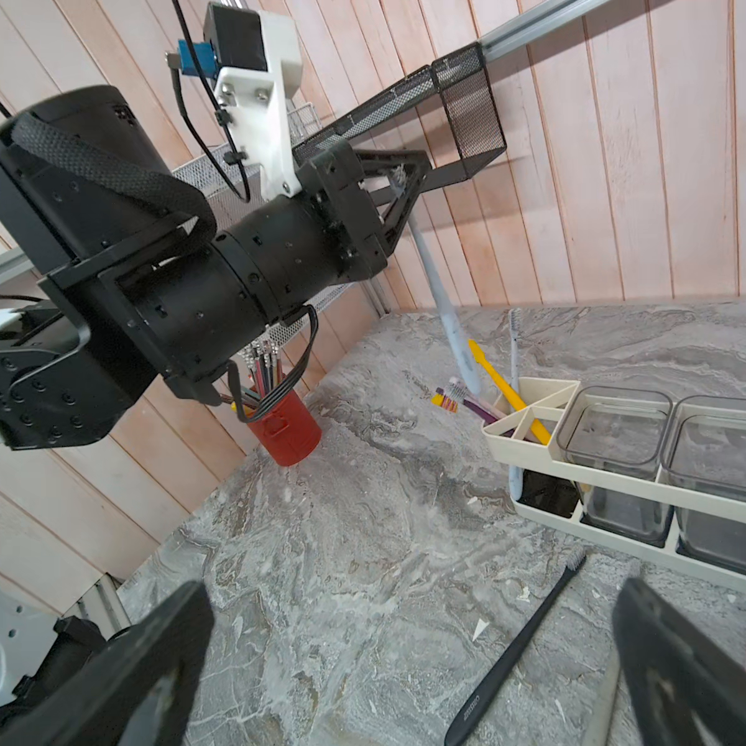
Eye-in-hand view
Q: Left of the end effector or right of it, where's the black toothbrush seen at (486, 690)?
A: right
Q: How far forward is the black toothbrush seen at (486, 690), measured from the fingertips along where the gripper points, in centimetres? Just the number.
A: 13.1
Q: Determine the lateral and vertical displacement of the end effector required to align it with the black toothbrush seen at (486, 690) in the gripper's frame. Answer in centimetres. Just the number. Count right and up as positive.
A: 5.7, -28.1
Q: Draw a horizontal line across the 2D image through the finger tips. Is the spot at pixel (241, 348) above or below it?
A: above
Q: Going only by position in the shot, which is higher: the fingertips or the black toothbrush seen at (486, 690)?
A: the fingertips
